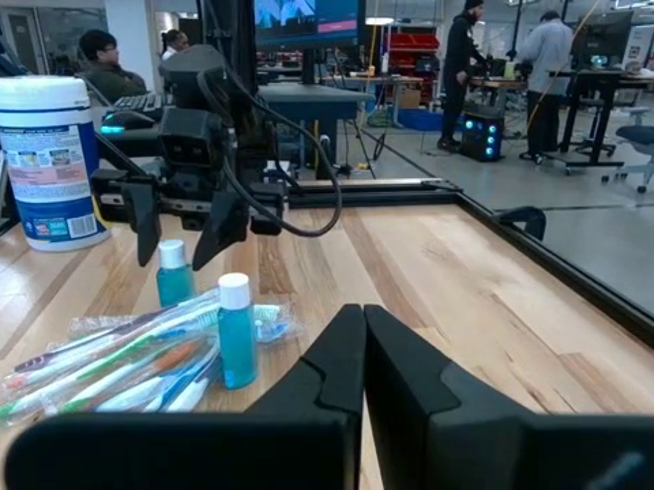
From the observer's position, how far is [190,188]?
426 mm

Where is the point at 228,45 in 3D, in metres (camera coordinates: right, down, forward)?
(-0.119, -0.241, 0.532)

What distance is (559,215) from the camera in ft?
12.06

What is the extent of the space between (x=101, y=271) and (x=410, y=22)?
5423 mm

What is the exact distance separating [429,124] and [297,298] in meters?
5.37

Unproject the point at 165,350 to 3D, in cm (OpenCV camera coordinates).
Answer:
(-13.2, 8.6, 35.8)

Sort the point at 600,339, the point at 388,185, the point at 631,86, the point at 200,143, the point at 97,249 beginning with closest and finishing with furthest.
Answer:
the point at 200,143
the point at 600,339
the point at 97,249
the point at 388,185
the point at 631,86

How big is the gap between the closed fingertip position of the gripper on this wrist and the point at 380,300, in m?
0.39

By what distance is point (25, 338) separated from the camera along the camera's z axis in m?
0.41

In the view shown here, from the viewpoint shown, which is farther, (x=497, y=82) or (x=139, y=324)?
(x=497, y=82)

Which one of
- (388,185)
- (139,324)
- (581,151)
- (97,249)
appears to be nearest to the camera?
(139,324)

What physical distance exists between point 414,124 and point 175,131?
5467mm

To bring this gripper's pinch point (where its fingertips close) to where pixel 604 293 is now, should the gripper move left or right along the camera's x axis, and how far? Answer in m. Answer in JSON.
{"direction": "right", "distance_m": 0.294}

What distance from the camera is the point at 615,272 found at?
273.2cm

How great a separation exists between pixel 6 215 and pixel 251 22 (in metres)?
0.47

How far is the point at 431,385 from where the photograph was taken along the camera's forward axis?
0.07 meters

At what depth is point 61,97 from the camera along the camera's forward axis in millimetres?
529

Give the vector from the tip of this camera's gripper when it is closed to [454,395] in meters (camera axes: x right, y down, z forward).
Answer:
(0.009, 0.002, -0.046)

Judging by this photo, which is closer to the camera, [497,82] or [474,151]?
[497,82]

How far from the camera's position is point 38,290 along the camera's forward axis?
48.6cm

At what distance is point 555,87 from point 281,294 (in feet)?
16.56

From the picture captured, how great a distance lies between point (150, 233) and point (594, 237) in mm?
3555

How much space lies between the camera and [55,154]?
1.760ft

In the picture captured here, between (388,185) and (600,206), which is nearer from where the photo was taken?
(388,185)

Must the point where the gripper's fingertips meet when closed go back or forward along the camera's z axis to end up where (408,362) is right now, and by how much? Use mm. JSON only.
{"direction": "back", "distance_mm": 35}

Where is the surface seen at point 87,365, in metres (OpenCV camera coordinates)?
(-0.185, 0.093, 0.337)

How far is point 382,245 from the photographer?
24.87 inches
